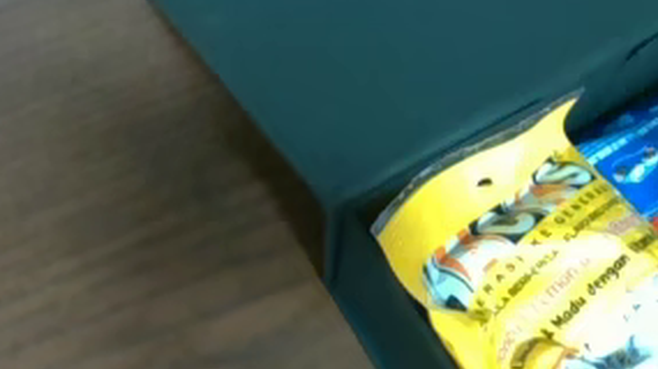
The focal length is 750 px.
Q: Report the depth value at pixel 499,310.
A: 8.9 in
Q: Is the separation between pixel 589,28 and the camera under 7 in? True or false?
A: False
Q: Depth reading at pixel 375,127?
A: 9.5 in
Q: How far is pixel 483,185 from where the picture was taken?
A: 9.5 in
